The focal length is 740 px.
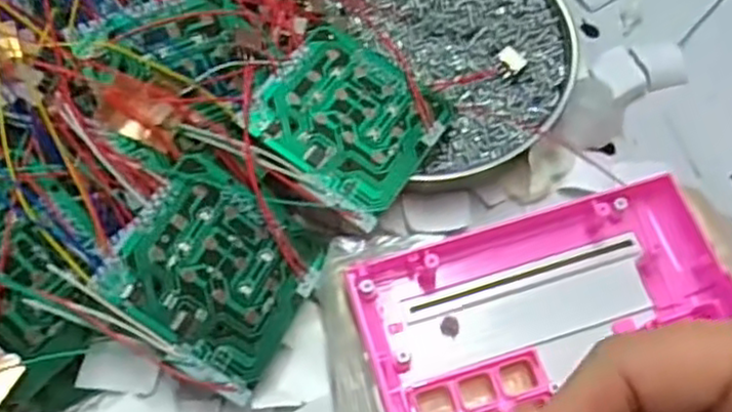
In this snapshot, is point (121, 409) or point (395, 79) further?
point (395, 79)

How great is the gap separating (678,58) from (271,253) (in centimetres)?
21.7

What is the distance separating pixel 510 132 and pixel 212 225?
139 millimetres

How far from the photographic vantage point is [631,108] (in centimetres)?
35.0

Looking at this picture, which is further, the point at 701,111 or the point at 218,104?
the point at 701,111

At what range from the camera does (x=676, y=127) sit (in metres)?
0.344

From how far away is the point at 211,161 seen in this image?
0.294 m

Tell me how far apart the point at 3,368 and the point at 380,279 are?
13.6 centimetres

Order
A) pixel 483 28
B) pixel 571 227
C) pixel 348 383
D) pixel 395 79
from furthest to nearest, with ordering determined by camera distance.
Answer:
pixel 483 28 → pixel 395 79 → pixel 571 227 → pixel 348 383

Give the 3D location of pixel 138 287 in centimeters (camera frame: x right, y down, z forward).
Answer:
(-8.3, 3.0, 27.1)

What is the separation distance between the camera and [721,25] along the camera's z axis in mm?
365

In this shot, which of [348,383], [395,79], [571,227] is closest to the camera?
[348,383]

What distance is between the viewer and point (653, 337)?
17.4 centimetres

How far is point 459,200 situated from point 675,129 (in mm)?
110

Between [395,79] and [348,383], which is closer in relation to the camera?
[348,383]

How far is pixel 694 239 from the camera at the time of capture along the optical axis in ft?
0.909

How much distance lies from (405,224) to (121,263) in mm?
118

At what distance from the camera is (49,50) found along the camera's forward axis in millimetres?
275

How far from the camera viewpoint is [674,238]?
0.281 meters

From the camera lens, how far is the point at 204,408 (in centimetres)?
29.2

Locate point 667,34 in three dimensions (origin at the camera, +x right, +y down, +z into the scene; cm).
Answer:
(14.8, -8.4, 36.2)

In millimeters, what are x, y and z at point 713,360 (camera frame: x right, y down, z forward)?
(78, 35, 165)
